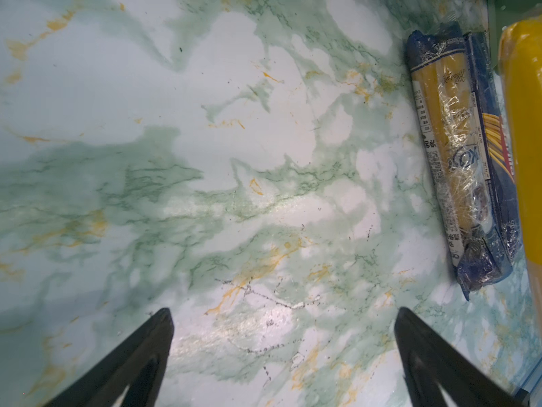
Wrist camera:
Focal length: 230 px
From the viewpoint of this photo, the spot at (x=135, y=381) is 8.5 cm away.
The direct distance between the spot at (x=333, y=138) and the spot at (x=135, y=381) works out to 17.4 cm.
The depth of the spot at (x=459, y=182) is 23.4 cm.
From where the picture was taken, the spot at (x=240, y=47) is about 14.3 cm away.
